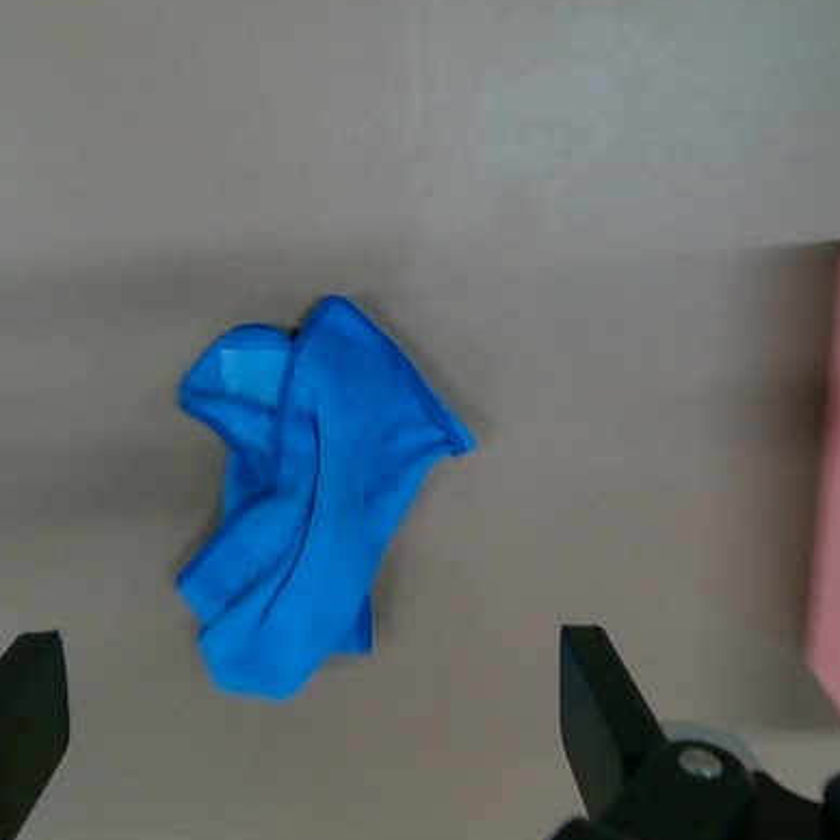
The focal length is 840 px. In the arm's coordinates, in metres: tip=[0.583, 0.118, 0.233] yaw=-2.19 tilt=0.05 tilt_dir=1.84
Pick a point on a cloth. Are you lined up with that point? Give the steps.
Cloth: pixel (327, 421)
Spot straight below the gripper: (355, 399)
Gap right in the picture ≈ -0.012 m
Gap up in the picture ≈ -0.009 m
Picture right, in the arm's axes = (cos(yaw), sin(yaw)) = (cos(-2.19), sin(-2.19)) = (-0.580, -0.814)
Picture up, in the arm's axes = (-sin(yaw), cos(yaw)) = (0.814, -0.580)
Move = gap right · picture right + gap up · picture up = -0.012 · (-0.580, -0.814) + (-0.009) · (0.814, -0.580) = (0.000, 0.015) m
New position = tip + move = (0.583, 0.118) + (0.000, 0.015) = (0.583, 0.133) m
Length of the move = √(0.000² + 0.015²) = 0.015 m
Lined up (within 0.02 m)? 0.015 < 0.02, so yes
